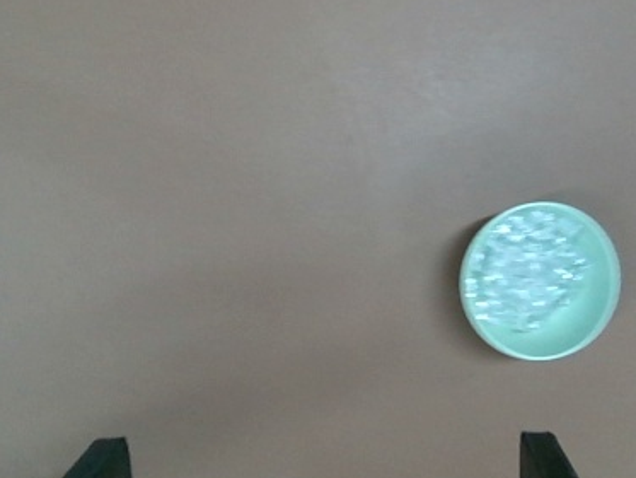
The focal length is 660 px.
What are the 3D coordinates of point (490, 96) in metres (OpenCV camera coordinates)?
(0.158, -0.130, 0.588)

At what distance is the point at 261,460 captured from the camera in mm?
616

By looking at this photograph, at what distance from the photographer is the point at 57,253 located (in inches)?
23.68

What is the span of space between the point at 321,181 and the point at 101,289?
8.55 inches

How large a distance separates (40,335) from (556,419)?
0.477 meters

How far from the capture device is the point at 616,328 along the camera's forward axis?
605 mm

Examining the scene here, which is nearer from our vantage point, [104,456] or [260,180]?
[104,456]

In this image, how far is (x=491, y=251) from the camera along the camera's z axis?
58.1cm

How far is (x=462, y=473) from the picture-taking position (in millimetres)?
617

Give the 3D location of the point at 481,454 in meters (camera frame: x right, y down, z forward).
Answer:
(0.154, 0.201, 0.615)

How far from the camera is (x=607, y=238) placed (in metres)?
0.562

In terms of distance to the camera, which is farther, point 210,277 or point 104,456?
point 210,277

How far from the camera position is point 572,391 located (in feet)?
2.003

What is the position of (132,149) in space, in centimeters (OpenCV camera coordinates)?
(-16.3, -8.0, 59.4)

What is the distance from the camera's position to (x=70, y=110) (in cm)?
59.1

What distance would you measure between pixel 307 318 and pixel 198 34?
0.271 metres

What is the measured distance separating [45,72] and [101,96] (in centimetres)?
5.2

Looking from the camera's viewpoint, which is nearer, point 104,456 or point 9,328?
point 104,456

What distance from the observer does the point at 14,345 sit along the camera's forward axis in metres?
0.608

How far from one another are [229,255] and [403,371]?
0.190 m

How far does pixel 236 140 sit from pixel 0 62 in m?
0.214
